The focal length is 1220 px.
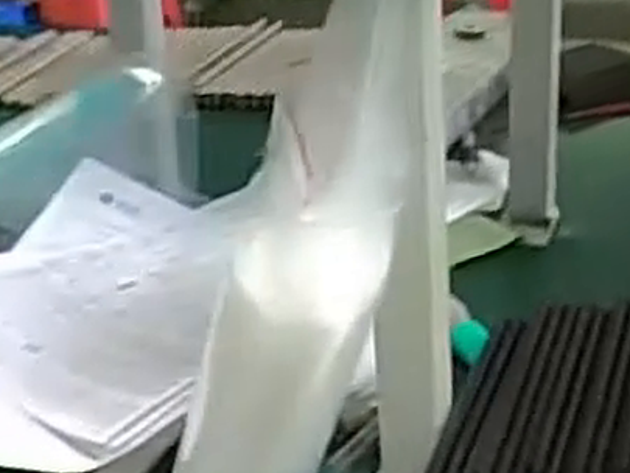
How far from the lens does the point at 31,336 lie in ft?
2.31

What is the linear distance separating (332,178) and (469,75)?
66.2cm

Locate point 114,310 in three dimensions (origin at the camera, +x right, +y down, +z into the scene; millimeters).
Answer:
(-117, 44, 730)

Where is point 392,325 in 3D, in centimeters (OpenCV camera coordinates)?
(3.7, 4.2, 57.5)

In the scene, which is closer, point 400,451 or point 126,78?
point 400,451

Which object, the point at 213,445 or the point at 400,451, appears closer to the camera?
the point at 213,445

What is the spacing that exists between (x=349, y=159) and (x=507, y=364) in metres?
0.20

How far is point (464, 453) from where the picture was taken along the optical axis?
0.57 meters

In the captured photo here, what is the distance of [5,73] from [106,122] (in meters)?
0.45

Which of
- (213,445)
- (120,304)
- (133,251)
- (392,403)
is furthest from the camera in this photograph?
(133,251)

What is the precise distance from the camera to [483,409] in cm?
60.7

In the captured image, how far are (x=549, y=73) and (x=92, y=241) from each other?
334mm

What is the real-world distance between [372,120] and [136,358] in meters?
0.27

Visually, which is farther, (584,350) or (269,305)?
(584,350)

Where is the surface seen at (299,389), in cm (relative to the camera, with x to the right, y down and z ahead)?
(-0.6, 6.3, 49.8)

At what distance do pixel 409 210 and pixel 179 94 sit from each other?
448 mm

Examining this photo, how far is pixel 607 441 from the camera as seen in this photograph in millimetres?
543

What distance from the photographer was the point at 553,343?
0.65 metres

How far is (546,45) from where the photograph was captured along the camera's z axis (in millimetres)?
841

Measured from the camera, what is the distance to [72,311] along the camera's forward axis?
729 mm

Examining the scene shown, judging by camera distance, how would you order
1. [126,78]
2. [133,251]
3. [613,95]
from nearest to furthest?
[133,251] → [126,78] → [613,95]

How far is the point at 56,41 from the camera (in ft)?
4.75

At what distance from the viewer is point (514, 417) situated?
589 millimetres
